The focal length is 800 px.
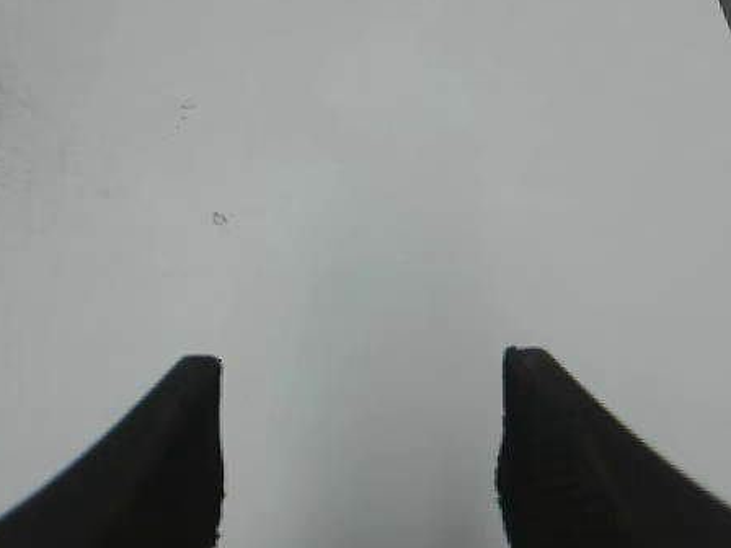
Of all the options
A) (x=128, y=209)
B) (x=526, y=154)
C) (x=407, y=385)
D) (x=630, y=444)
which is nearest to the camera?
(x=630, y=444)

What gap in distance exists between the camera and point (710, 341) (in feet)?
1.263

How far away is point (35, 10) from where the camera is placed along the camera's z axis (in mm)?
487

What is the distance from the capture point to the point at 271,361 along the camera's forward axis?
36.4cm

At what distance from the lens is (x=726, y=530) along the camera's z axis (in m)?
0.074

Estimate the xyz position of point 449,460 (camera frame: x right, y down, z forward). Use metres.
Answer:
(0.036, 0.079, 0.344)

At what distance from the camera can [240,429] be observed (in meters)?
0.345

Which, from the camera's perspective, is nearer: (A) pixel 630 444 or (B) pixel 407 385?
(A) pixel 630 444

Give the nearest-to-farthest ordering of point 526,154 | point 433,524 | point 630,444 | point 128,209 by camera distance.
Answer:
point 630,444, point 433,524, point 128,209, point 526,154

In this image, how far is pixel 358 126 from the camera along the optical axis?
0.451 meters

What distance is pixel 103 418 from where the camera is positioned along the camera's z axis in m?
0.344

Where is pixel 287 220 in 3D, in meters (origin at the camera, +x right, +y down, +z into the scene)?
(-0.040, -0.027, 0.410)

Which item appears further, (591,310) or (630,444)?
(591,310)

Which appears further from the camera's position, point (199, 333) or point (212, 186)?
point (212, 186)

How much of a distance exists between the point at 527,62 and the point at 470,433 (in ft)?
0.816

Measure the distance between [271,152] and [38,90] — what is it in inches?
5.40

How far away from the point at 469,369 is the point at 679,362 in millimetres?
100

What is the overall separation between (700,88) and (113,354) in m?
0.371

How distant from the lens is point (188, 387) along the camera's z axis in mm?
104

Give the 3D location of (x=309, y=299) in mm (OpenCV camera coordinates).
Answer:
(-27, 12, 384)

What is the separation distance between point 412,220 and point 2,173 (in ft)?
0.696

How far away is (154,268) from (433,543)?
0.595ft

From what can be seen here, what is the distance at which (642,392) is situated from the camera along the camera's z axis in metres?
0.368
